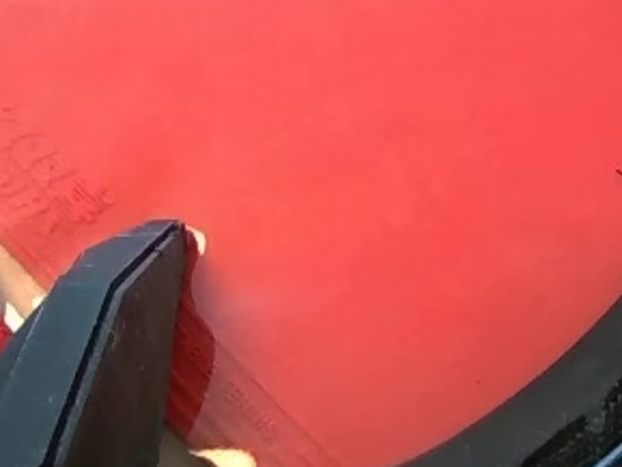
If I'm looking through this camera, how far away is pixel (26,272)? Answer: 12.3 cm
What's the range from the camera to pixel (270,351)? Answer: 12.0 cm
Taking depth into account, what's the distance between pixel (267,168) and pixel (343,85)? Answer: 1.8 cm
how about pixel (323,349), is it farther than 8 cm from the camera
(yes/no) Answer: Yes
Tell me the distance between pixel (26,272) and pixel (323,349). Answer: 4.4 cm
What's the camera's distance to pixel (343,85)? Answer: 13.1 cm
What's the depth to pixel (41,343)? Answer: 8.8 cm
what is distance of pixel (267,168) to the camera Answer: 12.7 cm
